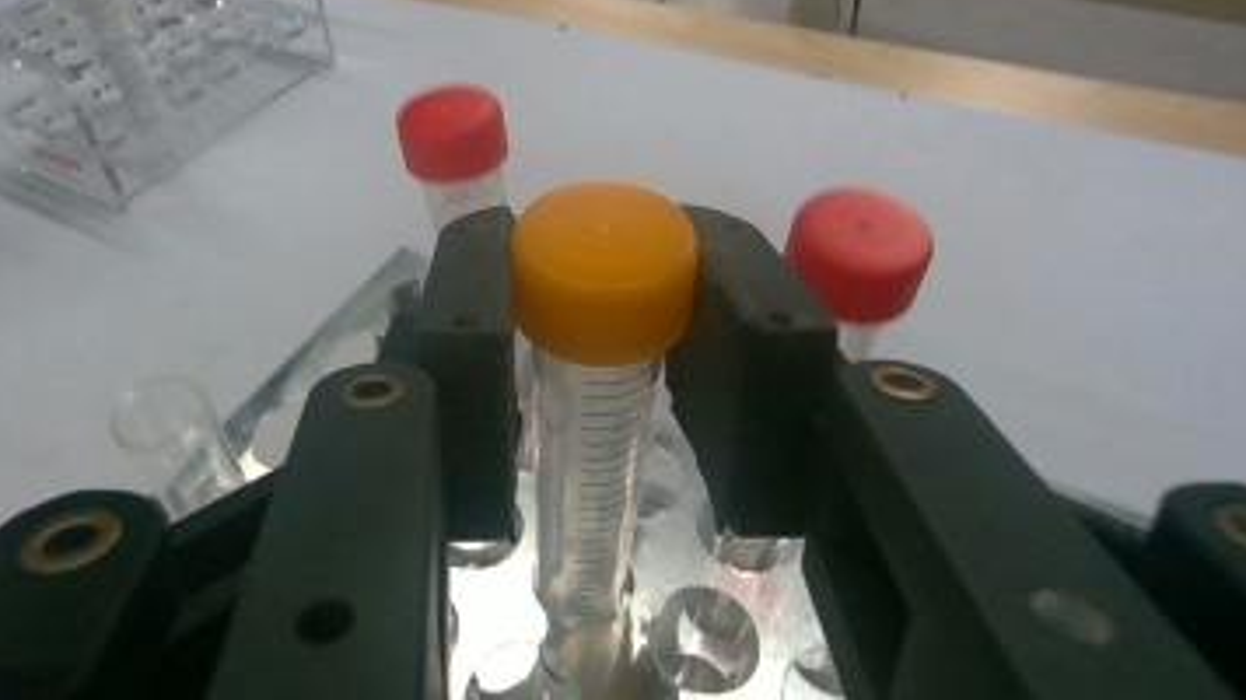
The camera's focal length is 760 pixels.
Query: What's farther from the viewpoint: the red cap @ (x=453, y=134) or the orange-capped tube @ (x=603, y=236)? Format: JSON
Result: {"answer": "red cap"}
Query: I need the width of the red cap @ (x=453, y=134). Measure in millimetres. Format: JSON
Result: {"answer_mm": 20}
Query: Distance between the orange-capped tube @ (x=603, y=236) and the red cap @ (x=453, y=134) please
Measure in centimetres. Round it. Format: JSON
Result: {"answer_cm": 6}
